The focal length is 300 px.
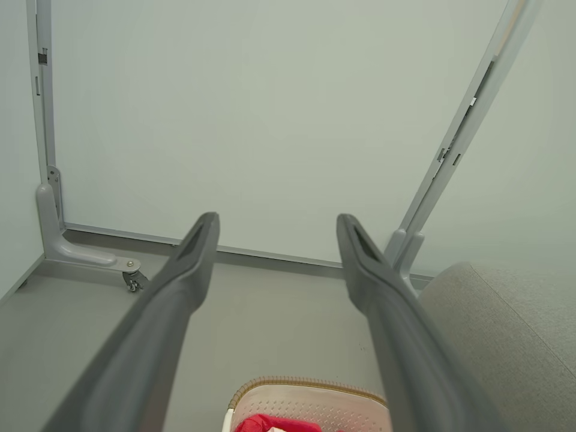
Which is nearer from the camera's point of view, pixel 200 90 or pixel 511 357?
pixel 511 357

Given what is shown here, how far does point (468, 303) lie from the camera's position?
1.894 feet

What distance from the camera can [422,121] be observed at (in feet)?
2.474

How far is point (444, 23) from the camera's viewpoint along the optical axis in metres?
0.648

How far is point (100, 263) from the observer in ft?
2.173

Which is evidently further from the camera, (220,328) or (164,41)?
(220,328)

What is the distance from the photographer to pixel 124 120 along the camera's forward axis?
63.5 centimetres

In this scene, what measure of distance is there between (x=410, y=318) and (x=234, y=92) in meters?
0.668

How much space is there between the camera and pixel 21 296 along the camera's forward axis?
24.05 inches

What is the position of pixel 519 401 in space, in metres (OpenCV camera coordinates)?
(0.341, 0.273, 0.441)

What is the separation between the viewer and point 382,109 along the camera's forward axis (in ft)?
2.371

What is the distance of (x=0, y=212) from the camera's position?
458 millimetres

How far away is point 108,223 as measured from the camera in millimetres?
754

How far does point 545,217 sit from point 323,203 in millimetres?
751

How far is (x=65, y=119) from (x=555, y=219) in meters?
1.444

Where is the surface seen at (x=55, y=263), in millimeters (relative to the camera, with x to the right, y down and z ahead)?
(-597, 124, 711)

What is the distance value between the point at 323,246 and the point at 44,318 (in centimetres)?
71.3

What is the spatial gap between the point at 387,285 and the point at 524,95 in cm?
95.0

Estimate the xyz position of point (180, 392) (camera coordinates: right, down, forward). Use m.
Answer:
(-0.202, 0.334, 0.546)

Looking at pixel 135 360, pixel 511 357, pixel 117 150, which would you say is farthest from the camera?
pixel 117 150

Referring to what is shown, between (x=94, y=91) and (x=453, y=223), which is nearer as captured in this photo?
(x=94, y=91)

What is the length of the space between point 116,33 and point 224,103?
0.254 metres

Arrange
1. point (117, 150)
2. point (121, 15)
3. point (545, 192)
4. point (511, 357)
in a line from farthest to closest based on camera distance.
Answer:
point (545, 192), point (117, 150), point (121, 15), point (511, 357)
